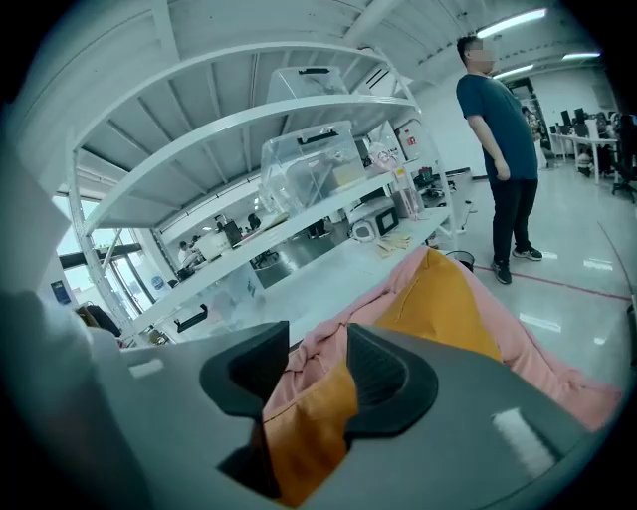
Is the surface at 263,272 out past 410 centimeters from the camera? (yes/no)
no

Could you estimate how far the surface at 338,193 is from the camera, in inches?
about 23.4 inches

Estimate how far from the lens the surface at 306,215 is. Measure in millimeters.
about 507 millimeters

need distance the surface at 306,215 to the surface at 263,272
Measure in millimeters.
about 2929 millimeters

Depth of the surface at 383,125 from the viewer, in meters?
about 1.036 meters

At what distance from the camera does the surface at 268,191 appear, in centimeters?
about 72.6 centimeters

